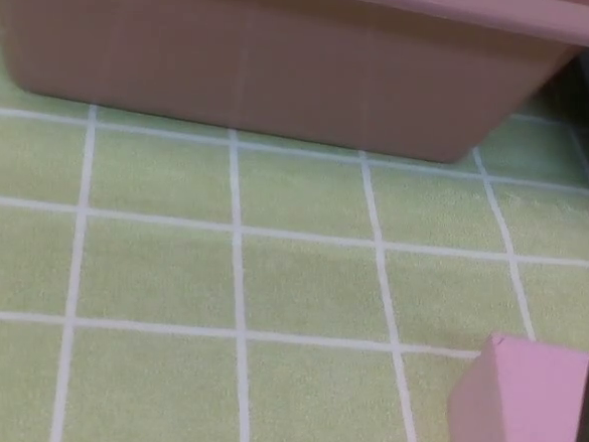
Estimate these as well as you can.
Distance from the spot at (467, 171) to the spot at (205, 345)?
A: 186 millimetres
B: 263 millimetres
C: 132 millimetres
C
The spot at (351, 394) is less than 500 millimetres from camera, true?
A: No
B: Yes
B
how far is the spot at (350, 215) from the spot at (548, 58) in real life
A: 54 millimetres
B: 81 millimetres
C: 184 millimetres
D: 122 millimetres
B
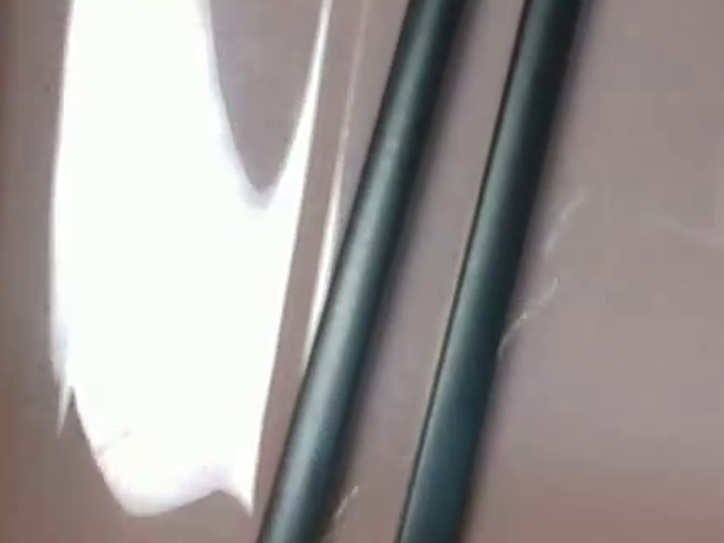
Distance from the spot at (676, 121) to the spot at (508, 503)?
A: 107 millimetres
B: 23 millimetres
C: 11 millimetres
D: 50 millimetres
D
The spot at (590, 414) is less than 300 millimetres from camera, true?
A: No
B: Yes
B
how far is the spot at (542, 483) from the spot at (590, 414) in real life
10 millimetres.
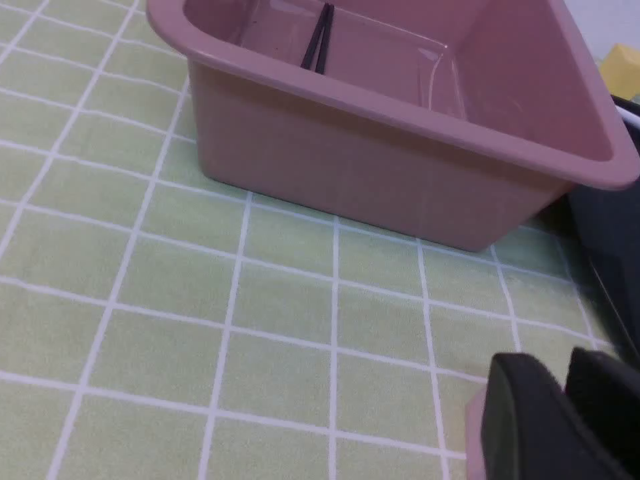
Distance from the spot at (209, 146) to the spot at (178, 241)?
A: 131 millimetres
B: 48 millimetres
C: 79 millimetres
B
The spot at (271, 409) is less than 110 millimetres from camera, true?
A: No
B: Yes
A
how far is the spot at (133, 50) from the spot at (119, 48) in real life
9 millimetres.
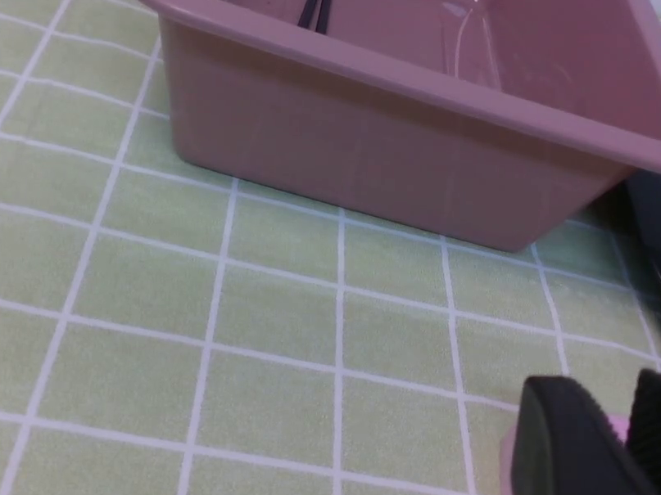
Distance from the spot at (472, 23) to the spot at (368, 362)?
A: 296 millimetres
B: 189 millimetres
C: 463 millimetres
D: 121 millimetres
A
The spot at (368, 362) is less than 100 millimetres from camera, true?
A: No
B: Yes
A
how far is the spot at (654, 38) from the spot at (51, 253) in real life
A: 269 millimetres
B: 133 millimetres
A
